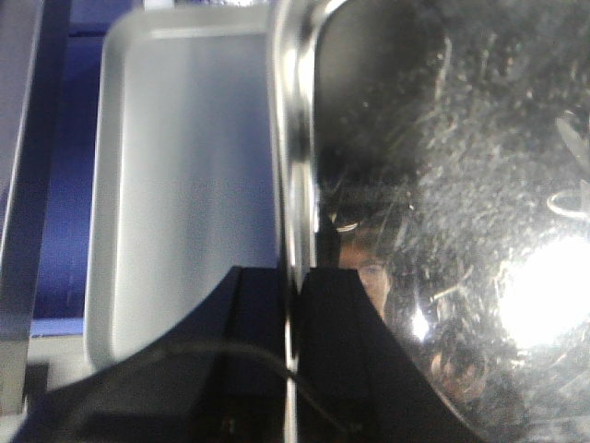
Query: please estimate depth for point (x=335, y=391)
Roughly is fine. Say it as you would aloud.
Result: Seven centimetres
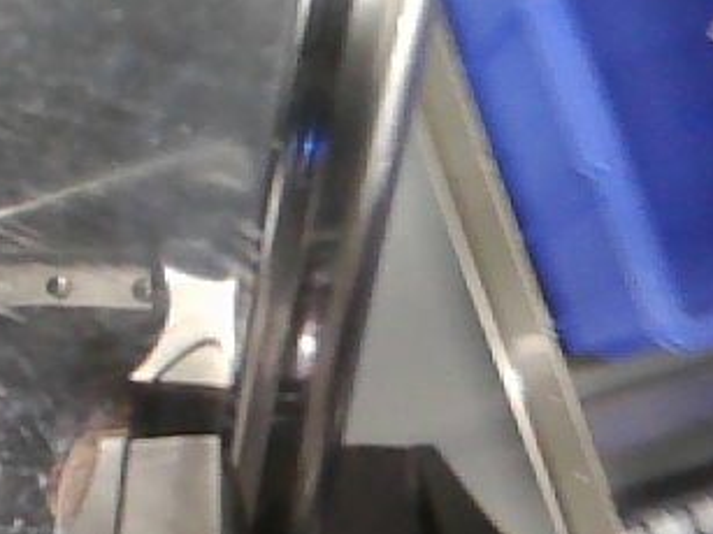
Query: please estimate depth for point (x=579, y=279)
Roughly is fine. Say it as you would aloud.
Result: Eighty-three centimetres
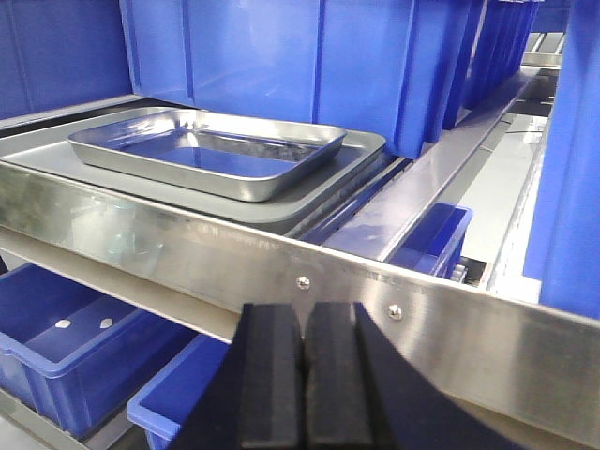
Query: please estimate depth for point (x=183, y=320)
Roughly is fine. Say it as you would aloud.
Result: Thirty-five centimetres
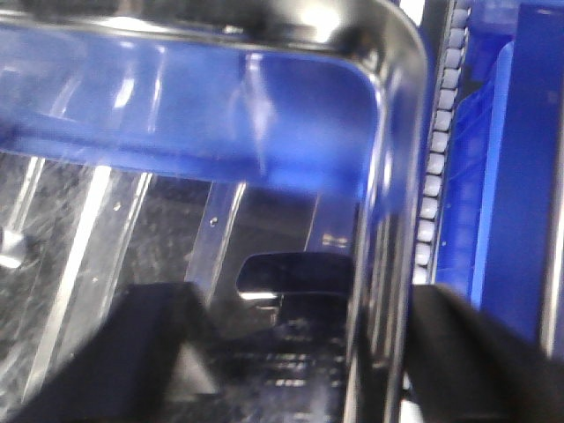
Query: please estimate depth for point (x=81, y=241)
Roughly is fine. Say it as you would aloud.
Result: Twenty-six centimetres
